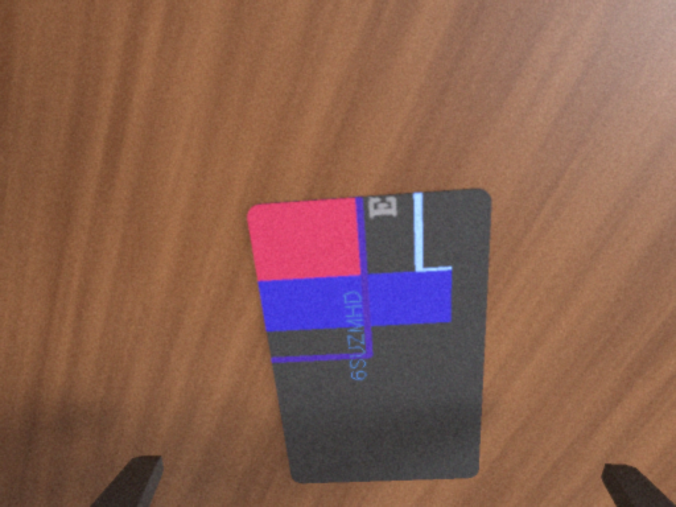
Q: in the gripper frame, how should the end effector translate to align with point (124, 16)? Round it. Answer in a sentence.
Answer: To center point (124, 16) on the tool axis, the gripper moves 5 cm to the left and 9 cm up.
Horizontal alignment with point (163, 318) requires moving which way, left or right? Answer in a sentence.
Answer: Relative to the end effector, point (163, 318) falls on the left.
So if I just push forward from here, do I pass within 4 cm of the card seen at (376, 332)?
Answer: yes
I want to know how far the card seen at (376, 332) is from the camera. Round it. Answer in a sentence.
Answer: The estimated depth of the card seen at (376, 332) from the camera is 12 cm.
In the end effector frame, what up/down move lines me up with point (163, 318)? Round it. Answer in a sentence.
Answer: Relative to where the jaws point in the wrist view, point (163, 318) is 2 cm up.
